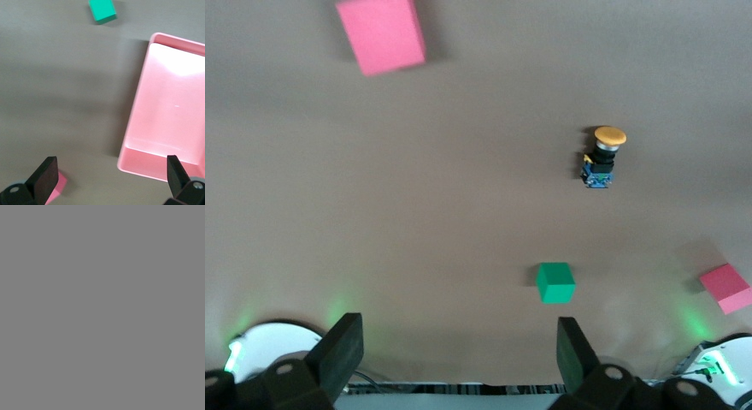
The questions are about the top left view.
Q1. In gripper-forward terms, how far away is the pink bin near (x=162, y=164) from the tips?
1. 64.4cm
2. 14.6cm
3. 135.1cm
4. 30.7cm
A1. 4

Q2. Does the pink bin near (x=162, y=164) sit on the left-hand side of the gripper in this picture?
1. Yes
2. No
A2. 2

